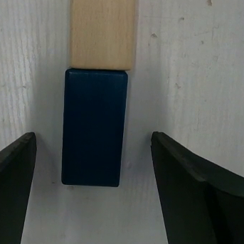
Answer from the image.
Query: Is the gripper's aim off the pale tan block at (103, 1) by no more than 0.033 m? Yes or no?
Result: no
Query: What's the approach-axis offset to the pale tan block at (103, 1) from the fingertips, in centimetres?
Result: 3.4 cm
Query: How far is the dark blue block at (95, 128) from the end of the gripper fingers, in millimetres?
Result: 13 mm
